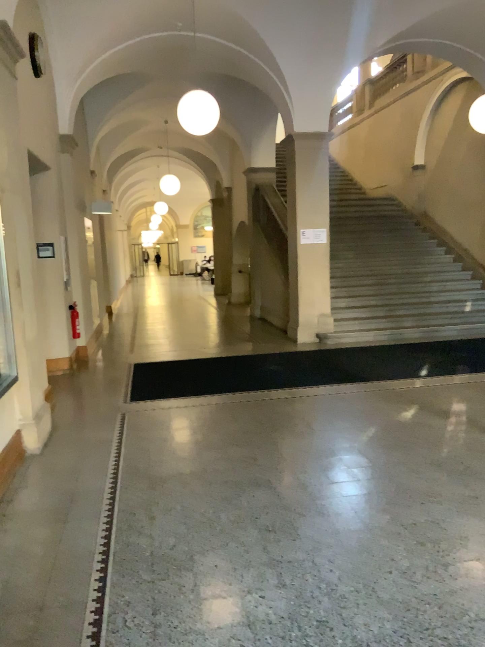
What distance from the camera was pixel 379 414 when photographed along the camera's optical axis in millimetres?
4957

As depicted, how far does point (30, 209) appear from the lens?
4492mm

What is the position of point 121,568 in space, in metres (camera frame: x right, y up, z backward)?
(-0.60, -1.26, -2.69)

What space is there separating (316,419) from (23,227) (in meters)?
2.99

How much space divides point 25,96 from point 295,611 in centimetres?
421

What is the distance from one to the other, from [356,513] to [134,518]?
1.31m

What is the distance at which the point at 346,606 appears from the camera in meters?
2.36

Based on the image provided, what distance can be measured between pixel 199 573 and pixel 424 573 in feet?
3.53

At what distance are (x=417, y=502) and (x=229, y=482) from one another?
3.93 feet

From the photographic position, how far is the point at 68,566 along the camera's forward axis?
8.95 ft

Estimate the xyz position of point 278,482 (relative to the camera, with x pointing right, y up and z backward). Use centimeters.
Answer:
(24, -111, -361)

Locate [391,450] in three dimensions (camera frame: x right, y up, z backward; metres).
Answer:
(1.14, -1.01, -4.09)

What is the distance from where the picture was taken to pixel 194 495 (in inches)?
136

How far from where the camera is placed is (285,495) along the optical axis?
342 cm

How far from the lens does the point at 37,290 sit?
15.6 ft

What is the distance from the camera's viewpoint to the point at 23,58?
4391 millimetres

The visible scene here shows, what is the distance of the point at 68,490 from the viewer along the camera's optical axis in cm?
358
